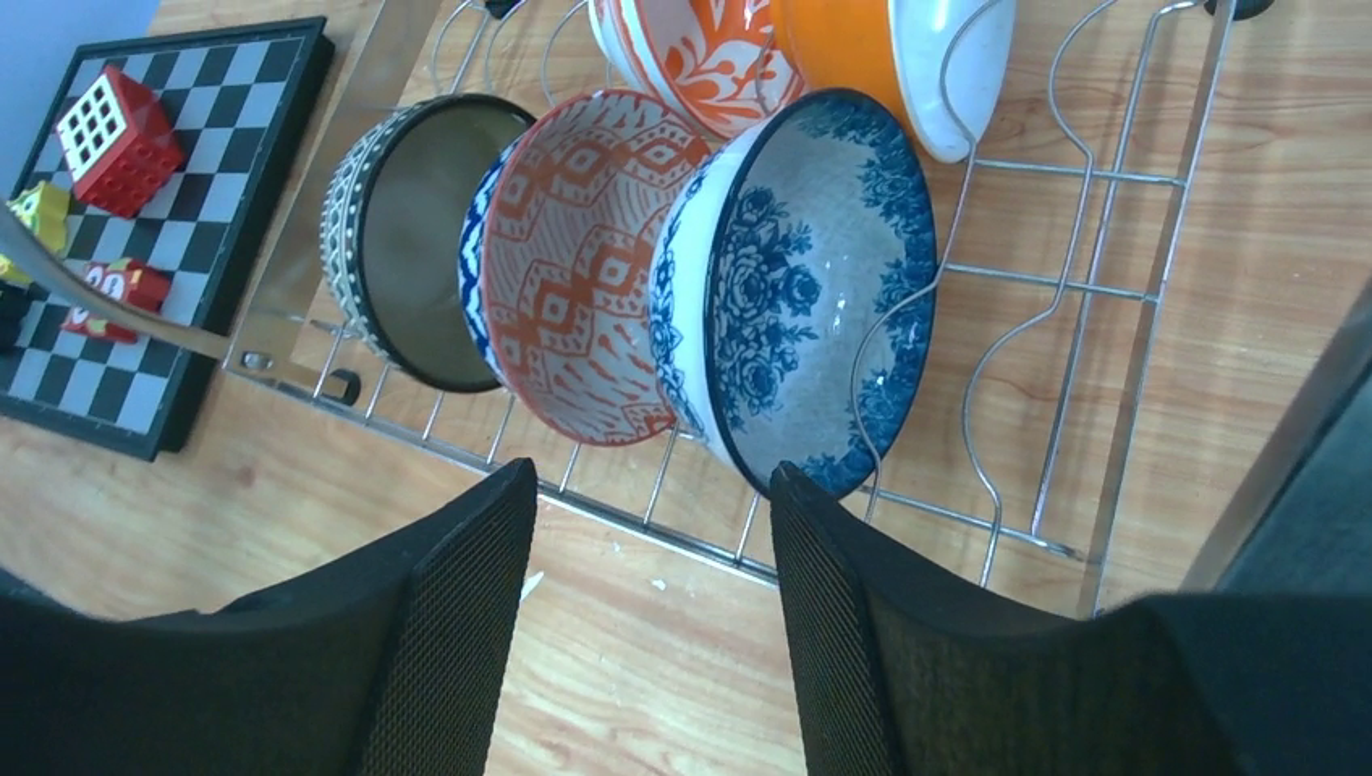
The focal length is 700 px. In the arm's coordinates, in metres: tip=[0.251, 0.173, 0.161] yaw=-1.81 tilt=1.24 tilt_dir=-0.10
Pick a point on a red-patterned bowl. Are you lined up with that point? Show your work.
Red-patterned bowl: pixel (607, 157)
Where the gripper would land, going straight down: (805, 549)
Gap right in the picture ≈ -0.045 m
Gap up in the picture ≈ 0.135 m
Picture right, in the arm's axes = (cos(yaw), sin(yaw)) = (cos(-1.81), sin(-1.81)) = (-0.237, -0.972)
Picture up, in the arm's axes = (-sin(yaw), cos(yaw)) = (0.972, -0.237)
Move = gap right × picture right + gap up × picture up = -0.045 × (-0.237, -0.972) + 0.135 × (0.972, -0.237) = (0.142, 0.012) m
Goal = tip + move = (0.251, 0.173) + (0.142, 0.012) = (0.393, 0.185) m
Length of the move = √(0.142² + 0.012²) = 0.143 m
Lined up (within 0.02 m)? 0.143 ≥ 0.02, so no
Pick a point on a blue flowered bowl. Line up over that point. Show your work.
Blue flowered bowl: pixel (798, 235)
Where the gripper would land, going straight down: (805, 549)
Gap right in the picture ≈ 0.019 m
Gap up in the picture ≈ 0.099 m
Picture right, in the arm's axes = (cos(yaw), sin(yaw)) = (cos(-1.81), sin(-1.81)) = (-0.237, -0.972)
Picture up, in the arm's axes = (-sin(yaw), cos(yaw)) = (0.972, -0.237)
Move = gap right × picture right + gap up × picture up = 0.019 × (-0.237, -0.972) + 0.099 × (0.972, -0.237) = (0.092, -0.042) m
Goal = tip + move = (0.251, 0.173) + (0.092, -0.042) = (0.343, 0.131) m
Length of the move = √(0.092² + (-0.042)²) = 0.101 m
Lined up already (within 0.02 m)? 0.101 ≥ 0.02, so no
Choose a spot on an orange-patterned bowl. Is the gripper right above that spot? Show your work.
Orange-patterned bowl: pixel (707, 57)
Where the gripper would land, going straight down: (805, 549)
Gap right in the picture ≈ -0.017 m
Gap up in the picture ≈ 0.206 m
Picture right, in the arm's axes = (cos(yaw), sin(yaw)) = (cos(-1.81), sin(-1.81)) = (-0.237, -0.972)
Picture up, in the arm's axes = (-sin(yaw), cos(yaw)) = (0.972, -0.237)
Move = gap right × picture right + gap up × picture up = -0.017 × (-0.237, -0.972) + 0.206 × (0.972, -0.237) = (0.204, -0.032) m
Goal = tip + move = (0.251, 0.173) + (0.204, -0.032) = (0.455, 0.141) m
Length of the move = √(0.204² + (-0.032)²) = 0.206 m
Lined up (within 0.02 m)? 0.206 ≥ 0.02, so no
